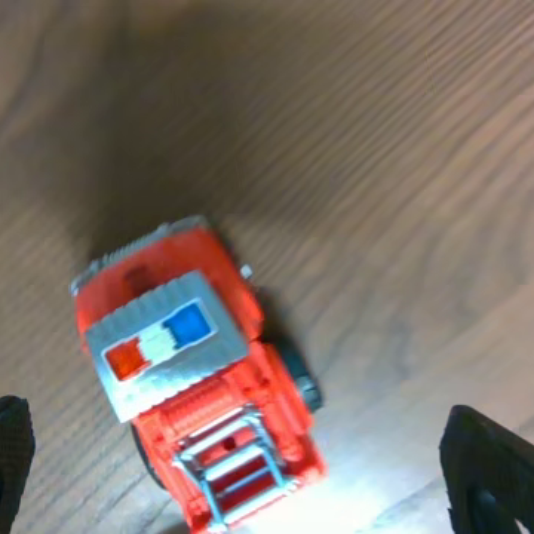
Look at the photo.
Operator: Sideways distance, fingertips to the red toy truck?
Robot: Left by 0.006 m
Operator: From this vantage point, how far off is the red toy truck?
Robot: 0.135 m
